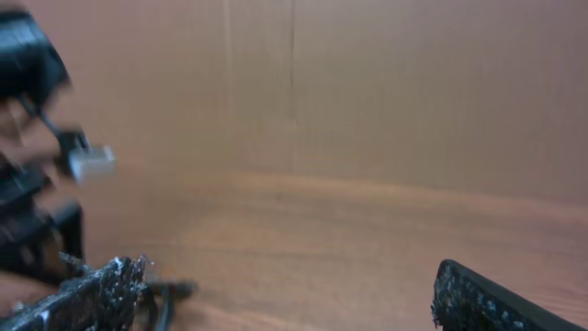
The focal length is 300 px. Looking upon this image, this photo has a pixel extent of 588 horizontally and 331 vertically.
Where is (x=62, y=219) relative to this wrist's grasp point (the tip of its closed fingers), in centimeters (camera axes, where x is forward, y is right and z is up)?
(14.0, -18.2, -0.9)

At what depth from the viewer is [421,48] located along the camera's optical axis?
527 mm

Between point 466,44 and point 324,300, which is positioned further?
point 466,44

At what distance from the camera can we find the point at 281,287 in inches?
14.03

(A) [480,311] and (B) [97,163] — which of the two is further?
(B) [97,163]

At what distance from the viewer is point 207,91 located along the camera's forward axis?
658 mm

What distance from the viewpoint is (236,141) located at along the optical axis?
0.68 meters

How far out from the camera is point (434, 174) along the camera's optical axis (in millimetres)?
594

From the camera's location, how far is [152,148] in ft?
2.45

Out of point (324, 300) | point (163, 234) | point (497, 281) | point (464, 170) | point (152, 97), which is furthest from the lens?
point (152, 97)

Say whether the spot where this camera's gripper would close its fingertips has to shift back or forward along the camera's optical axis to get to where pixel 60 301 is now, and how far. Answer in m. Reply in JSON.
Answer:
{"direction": "back", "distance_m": 0.030}

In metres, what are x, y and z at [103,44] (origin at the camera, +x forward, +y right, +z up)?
(0.685, -0.436, 0.277)

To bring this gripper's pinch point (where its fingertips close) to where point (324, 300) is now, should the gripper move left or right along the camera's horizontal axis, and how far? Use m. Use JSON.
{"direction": "right", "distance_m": 0.038}

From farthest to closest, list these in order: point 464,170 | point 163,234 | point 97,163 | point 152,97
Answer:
1. point 152,97
2. point 464,170
3. point 163,234
4. point 97,163

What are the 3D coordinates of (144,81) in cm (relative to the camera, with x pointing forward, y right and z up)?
(69.0, -34.1, 19.2)

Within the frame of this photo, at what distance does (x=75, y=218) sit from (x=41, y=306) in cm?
21.8

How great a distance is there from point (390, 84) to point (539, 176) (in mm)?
325

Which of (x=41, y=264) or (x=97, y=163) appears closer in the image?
(x=41, y=264)

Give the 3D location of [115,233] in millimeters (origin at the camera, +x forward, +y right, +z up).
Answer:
(460, -274, -108)

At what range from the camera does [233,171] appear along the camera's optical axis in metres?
0.68

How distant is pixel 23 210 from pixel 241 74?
472mm

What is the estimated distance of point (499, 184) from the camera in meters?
0.57

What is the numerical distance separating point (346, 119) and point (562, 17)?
37.0cm

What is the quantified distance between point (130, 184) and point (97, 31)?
0.37 meters

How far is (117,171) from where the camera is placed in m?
0.69

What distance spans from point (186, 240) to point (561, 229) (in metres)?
0.58

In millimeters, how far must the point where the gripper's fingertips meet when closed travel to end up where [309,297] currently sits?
274
